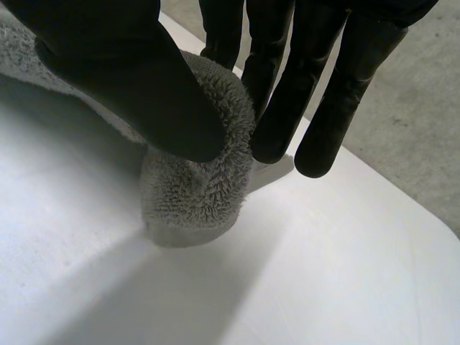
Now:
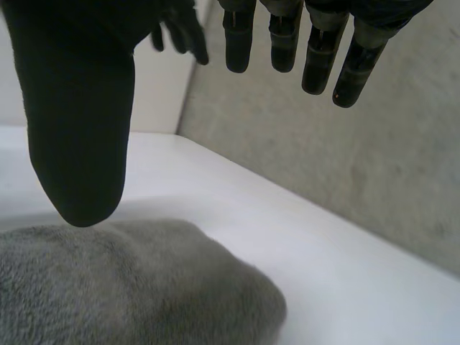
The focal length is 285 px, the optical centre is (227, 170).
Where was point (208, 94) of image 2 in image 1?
out of view
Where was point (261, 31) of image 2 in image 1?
out of view
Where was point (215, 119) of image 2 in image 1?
out of view
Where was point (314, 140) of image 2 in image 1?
out of view
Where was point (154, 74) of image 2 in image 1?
out of view
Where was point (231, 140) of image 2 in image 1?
out of view
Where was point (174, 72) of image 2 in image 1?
out of view
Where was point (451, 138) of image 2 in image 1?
out of view
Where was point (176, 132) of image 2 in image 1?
out of view
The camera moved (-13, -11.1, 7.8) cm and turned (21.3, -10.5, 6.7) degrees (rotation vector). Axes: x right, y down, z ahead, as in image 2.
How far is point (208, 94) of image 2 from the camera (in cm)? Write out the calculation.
In image 1: out of view, so can't triangulate
Estimated depth ≈ 90.7 cm
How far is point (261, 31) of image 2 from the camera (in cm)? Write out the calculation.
In image 1: out of view, so can't triangulate
Estimated depth ≈ 77.5 cm
